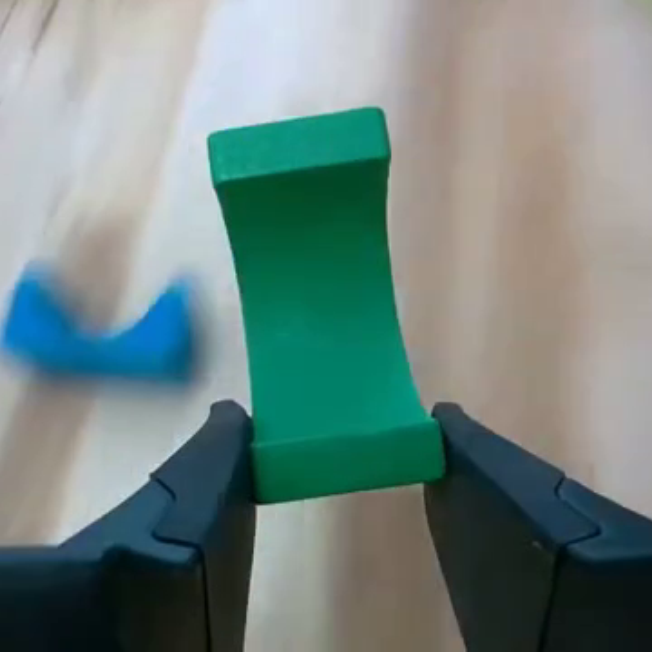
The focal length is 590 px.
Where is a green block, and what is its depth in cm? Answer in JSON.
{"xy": [345, 426], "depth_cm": 9.0}
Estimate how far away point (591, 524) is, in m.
0.062
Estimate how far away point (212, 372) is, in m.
0.214
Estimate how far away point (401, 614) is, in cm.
18.1
